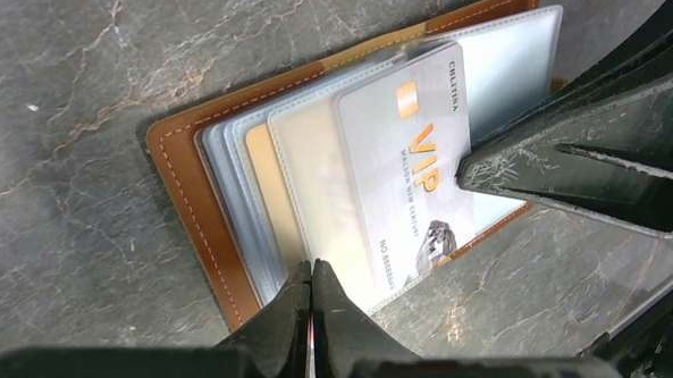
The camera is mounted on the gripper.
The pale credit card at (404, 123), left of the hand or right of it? right
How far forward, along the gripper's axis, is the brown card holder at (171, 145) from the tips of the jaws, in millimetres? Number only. 14
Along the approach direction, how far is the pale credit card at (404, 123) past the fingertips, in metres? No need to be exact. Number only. 0.04
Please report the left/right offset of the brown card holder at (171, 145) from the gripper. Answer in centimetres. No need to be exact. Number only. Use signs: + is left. 4
